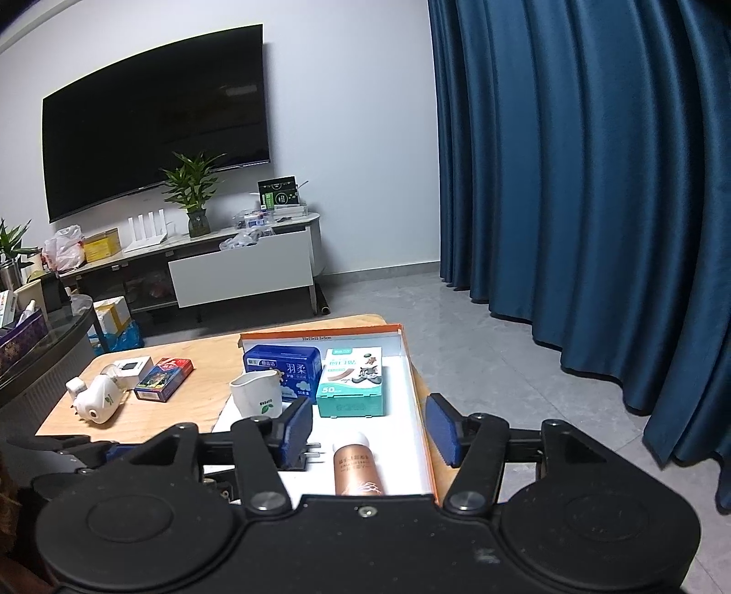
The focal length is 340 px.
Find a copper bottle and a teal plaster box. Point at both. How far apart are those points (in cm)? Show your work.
Copper bottle: pixel (357, 466), depth ≈ 25.4 cm
Teal plaster box: pixel (352, 389), depth ≈ 33.1 cm
Gap in the image plane ≈ 4.9 cm
Depth gap = 33.1 - 25.4 = 7.7 cm
Straight-line distance = √(gap in the image plane² + depth gap²) = √(4.9² + 7.7²) = 9.1 cm
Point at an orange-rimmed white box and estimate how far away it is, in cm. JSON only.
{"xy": [403, 426], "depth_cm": 32.0}
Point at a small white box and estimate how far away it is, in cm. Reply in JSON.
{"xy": [133, 368], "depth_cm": 41.3}
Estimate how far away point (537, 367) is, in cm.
98.8
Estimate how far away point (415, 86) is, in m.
1.425
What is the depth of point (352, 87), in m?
1.394
